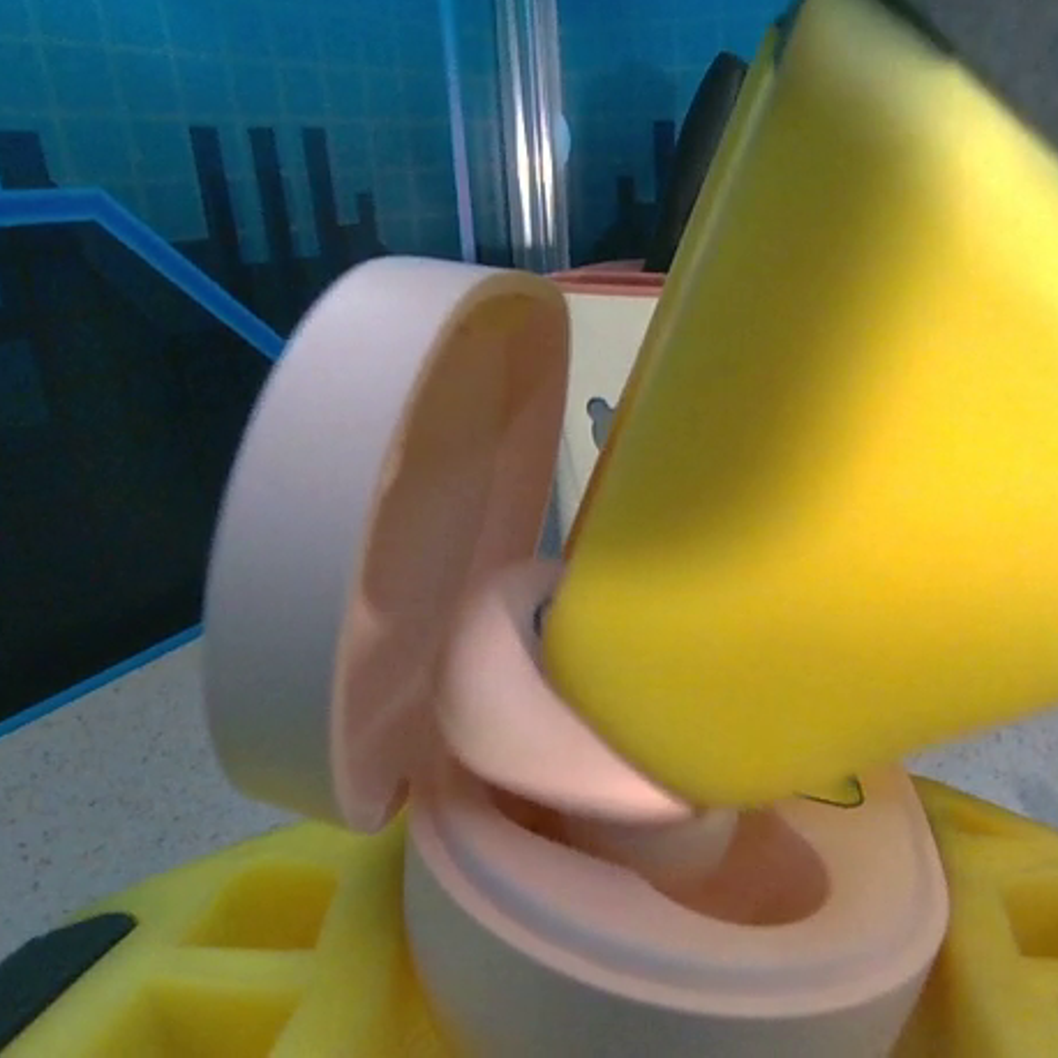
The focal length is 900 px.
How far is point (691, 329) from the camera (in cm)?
4.1
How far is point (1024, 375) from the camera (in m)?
0.035
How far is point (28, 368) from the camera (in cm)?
48.2
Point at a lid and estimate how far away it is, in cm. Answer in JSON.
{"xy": [356, 574], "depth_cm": 4.6}
